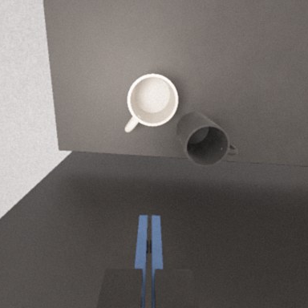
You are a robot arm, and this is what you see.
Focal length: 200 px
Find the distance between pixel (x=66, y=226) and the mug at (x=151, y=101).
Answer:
Around 0.265 metres.
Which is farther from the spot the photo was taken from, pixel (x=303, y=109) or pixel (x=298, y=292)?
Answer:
Pixel (x=303, y=109).
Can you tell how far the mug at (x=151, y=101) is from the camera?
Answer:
Around 0.393 metres.
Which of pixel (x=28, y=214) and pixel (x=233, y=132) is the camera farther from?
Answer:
Pixel (x=233, y=132).
